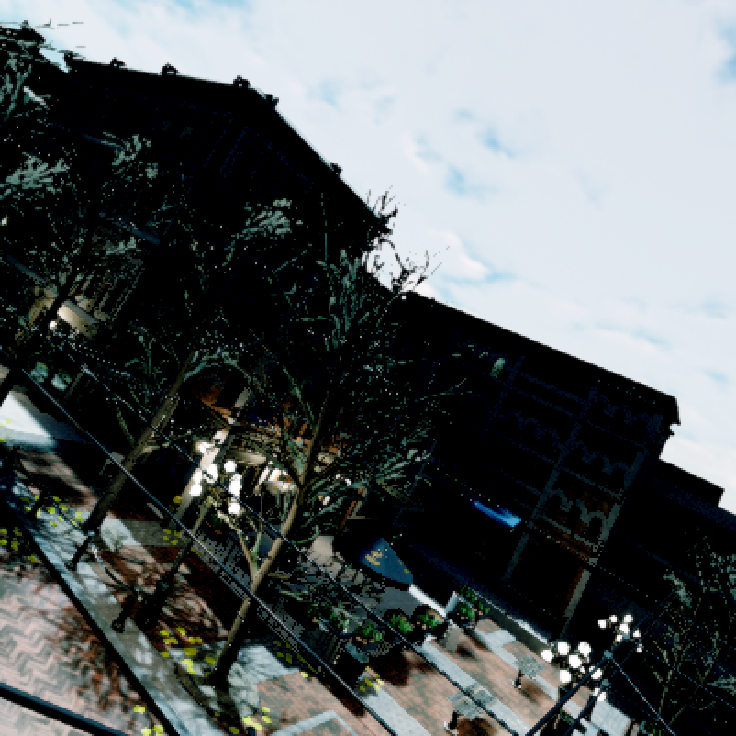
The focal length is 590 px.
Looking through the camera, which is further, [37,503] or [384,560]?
[384,560]

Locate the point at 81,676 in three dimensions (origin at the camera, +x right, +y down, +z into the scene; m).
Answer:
(-4.96, 5.20, 10.93)

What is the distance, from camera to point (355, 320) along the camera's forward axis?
476 inches

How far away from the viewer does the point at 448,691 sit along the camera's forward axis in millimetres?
18151

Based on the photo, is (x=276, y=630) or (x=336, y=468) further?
(x=276, y=630)

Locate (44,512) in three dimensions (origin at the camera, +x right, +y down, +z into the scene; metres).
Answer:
(-8.00, 3.45, 15.05)

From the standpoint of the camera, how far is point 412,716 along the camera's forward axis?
15575mm

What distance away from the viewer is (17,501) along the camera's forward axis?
1483cm

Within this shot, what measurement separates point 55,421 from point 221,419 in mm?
8678

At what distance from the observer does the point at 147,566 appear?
15.4 metres

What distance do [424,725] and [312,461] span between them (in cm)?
805

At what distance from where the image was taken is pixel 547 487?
97.0ft

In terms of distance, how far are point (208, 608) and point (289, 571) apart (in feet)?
8.80

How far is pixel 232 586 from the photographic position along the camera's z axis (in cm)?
1670

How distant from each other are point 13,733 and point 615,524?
26.7 m

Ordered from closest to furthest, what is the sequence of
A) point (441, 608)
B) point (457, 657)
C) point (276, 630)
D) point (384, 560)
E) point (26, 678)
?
point (26, 678), point (276, 630), point (384, 560), point (457, 657), point (441, 608)

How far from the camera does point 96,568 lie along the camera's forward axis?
46.2 ft

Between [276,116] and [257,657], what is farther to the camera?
[276,116]

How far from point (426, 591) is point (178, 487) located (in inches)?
476

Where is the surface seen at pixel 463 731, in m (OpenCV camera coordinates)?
(2.39, 9.02, 16.36)

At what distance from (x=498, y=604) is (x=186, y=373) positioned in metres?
18.9

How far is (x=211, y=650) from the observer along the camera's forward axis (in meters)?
13.5

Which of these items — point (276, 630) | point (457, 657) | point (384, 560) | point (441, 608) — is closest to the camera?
point (276, 630)
